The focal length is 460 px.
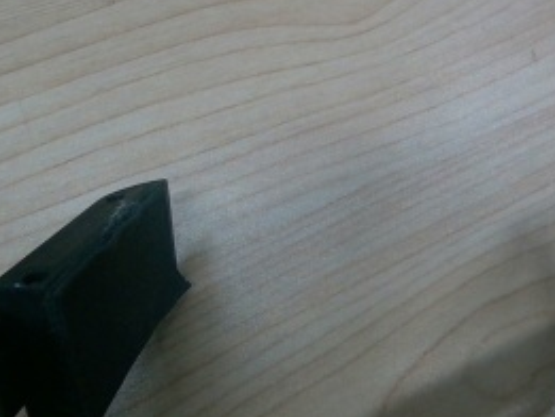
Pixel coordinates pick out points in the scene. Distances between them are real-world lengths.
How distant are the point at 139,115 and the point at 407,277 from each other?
0.254ft

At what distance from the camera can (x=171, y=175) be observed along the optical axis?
113 mm

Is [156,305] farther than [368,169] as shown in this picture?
No

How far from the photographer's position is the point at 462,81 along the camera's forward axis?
116 mm

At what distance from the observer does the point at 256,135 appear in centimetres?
11.6

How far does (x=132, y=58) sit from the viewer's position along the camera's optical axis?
0.424 feet

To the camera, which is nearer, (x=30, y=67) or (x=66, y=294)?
(x=66, y=294)

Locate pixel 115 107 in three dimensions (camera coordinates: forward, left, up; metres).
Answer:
(0.123, 0.041, 0.026)

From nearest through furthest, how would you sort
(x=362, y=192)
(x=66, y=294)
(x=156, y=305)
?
1. (x=66, y=294)
2. (x=156, y=305)
3. (x=362, y=192)

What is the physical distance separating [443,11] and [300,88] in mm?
49

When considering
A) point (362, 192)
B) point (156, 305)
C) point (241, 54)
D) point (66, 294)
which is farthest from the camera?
point (241, 54)

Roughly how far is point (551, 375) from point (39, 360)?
88 millimetres

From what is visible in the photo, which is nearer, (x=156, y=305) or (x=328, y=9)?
(x=156, y=305)

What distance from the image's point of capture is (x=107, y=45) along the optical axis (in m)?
0.13

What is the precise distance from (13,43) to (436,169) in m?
0.12

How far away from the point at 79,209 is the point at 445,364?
87 millimetres

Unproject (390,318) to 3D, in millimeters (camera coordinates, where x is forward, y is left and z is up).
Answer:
(94, -23, -23)

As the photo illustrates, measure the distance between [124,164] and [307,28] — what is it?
2.43 inches

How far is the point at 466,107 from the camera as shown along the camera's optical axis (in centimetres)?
11.3

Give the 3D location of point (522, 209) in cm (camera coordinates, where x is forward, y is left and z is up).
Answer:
(10.0, -5.6, 0.0)

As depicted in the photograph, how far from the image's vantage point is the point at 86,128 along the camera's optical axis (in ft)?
0.40

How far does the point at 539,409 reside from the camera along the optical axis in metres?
0.08

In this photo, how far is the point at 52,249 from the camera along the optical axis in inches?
2.78
